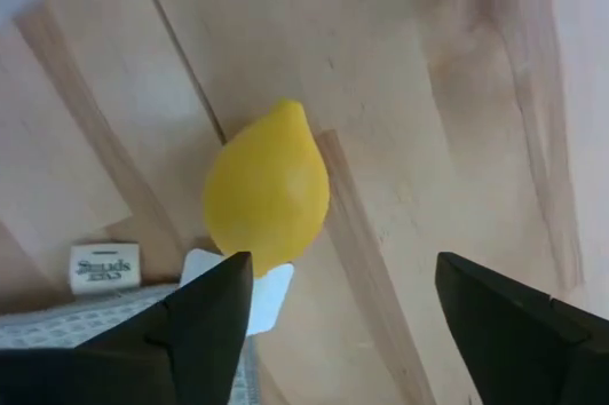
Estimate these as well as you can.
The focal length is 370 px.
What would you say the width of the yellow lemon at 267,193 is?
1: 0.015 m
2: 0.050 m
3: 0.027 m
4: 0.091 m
2: 0.050 m
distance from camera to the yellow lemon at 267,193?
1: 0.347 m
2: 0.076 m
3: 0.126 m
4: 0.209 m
3: 0.126 m
